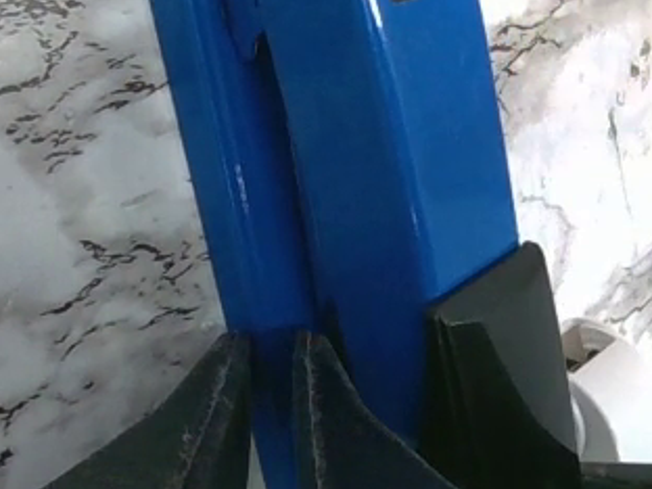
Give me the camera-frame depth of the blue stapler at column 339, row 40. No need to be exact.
4 in or so.
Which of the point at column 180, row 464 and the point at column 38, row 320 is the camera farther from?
The point at column 38, row 320, I'd say.
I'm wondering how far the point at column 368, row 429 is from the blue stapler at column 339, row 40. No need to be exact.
My estimate is 2 in.
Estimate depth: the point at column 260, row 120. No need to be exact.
About 5 in.
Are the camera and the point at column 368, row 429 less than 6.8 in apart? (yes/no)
Yes
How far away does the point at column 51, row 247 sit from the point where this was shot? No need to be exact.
Depth: 5 in.
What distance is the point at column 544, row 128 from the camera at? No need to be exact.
About 8 in from the camera.
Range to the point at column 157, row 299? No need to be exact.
Approximately 6 in.
